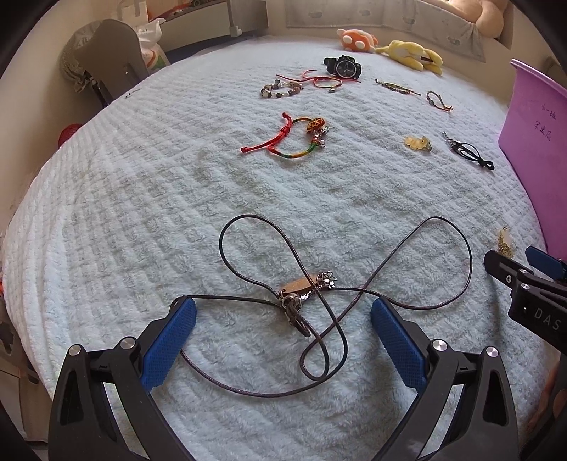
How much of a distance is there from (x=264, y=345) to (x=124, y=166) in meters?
0.24

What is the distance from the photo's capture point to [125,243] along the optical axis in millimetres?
134

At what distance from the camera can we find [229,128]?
0.681ft

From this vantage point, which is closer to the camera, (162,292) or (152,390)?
(152,390)

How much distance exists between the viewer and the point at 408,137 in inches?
7.61

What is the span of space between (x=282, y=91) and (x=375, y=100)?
0.460 feet

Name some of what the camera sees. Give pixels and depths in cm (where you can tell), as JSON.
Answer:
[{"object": "fluffy white blanket", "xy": [142, 213], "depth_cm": 14.9}, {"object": "rainbow bracelet", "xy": [301, 138]}, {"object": "pendant", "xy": [301, 286], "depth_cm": 11.2}]

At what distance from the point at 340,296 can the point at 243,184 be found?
104mm

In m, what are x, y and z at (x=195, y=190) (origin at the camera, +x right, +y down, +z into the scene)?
(-0.070, -0.036, 0.158)

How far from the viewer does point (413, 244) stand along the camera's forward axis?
12.5cm

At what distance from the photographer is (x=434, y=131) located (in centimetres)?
21.3

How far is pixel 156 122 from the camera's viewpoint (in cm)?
25.0

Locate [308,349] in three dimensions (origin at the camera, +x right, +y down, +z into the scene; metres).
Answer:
(0.012, 0.055, 0.095)

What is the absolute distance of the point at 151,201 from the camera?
15.5 cm

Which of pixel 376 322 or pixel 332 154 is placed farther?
pixel 332 154

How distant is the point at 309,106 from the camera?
0.23m

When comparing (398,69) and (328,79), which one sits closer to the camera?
(328,79)

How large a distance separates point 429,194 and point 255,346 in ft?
0.55
